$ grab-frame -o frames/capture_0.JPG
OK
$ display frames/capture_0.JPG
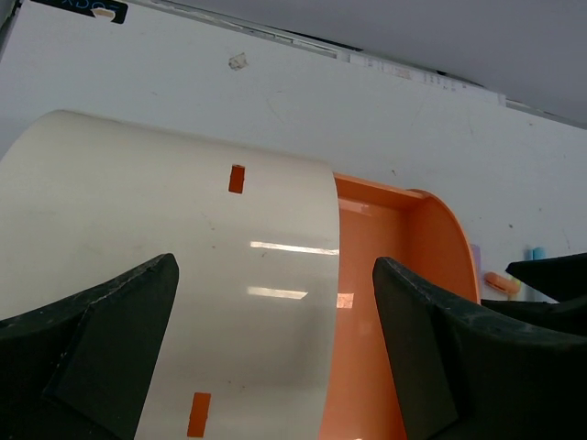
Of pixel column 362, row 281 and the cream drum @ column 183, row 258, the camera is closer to the cream drum @ column 183, row 258.
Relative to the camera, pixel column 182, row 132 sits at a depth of 448 mm.
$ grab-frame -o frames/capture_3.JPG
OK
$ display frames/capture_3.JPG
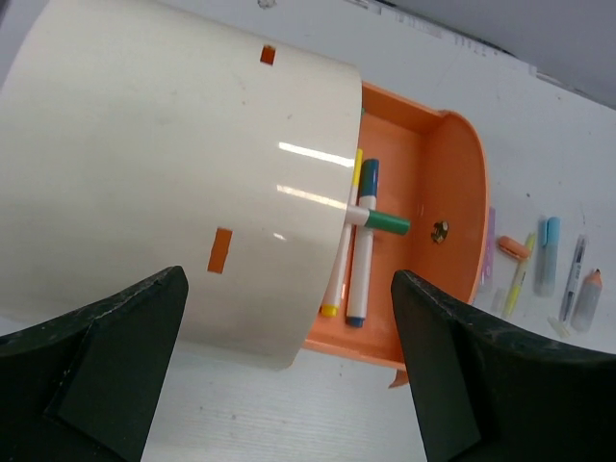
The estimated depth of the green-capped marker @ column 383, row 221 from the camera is 256 mm.
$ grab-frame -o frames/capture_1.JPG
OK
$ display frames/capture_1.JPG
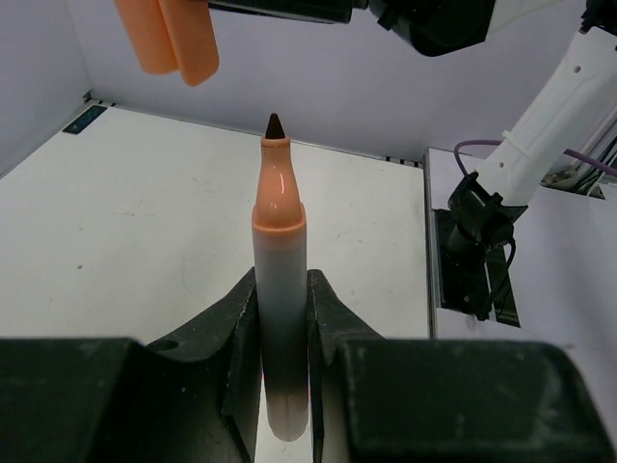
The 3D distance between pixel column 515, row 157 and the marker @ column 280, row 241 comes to 431 mm.
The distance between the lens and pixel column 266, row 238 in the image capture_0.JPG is 177 mm.
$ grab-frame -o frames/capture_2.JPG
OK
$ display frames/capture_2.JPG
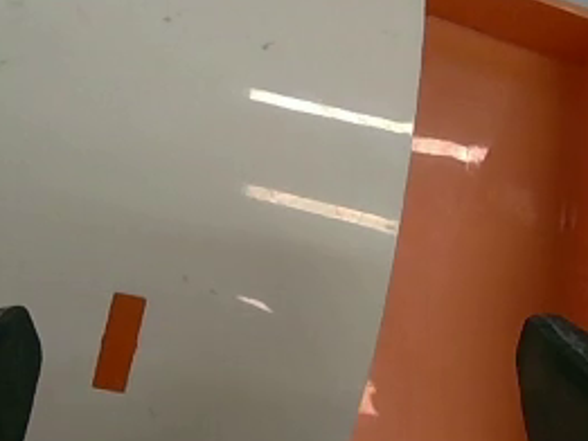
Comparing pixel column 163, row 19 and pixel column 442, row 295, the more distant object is pixel column 442, row 295.
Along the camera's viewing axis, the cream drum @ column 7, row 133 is 191 mm out.
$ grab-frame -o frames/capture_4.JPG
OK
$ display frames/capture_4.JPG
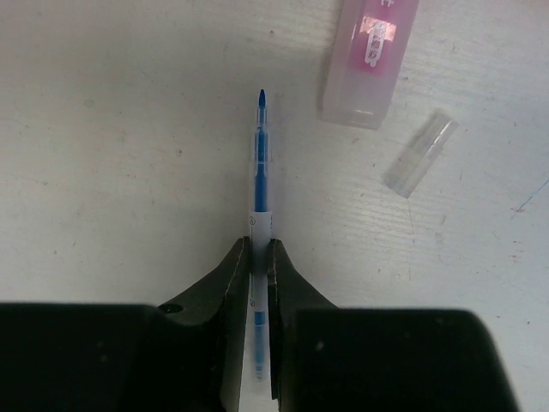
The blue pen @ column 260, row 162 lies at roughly 135 mm from the camera.
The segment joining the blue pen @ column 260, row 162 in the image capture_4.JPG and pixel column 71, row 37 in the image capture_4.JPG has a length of 86 mm.
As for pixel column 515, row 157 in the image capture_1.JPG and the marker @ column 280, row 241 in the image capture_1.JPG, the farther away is pixel column 515, row 157 in the image capture_1.JPG.
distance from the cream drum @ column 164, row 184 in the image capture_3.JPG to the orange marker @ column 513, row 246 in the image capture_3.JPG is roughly 500 mm
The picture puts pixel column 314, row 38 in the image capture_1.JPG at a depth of 670 mm.
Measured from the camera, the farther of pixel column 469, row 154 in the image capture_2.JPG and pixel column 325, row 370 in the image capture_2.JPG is pixel column 469, row 154 in the image capture_2.JPG.
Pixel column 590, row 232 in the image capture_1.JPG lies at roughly 676 mm from the camera.
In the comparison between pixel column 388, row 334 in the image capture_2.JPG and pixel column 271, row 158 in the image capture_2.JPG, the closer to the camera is pixel column 271, row 158 in the image capture_2.JPG.
